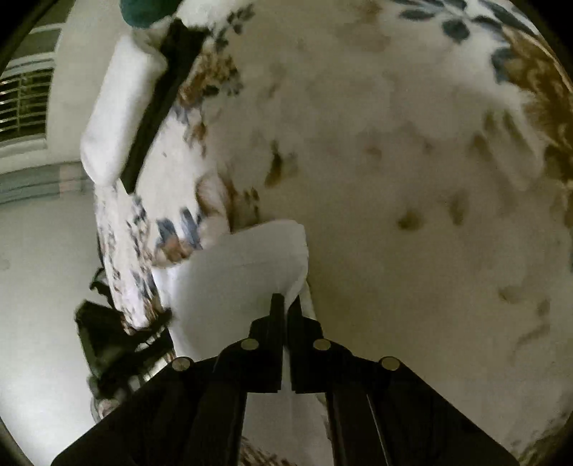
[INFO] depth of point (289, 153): 138 mm.
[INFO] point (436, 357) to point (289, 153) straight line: 161 mm.
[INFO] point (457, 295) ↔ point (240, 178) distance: 168 mm.
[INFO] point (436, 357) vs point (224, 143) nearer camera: Point (436, 357).
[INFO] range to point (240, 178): 166 mm.
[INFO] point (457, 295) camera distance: 89 mm.
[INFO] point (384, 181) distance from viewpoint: 106 mm.
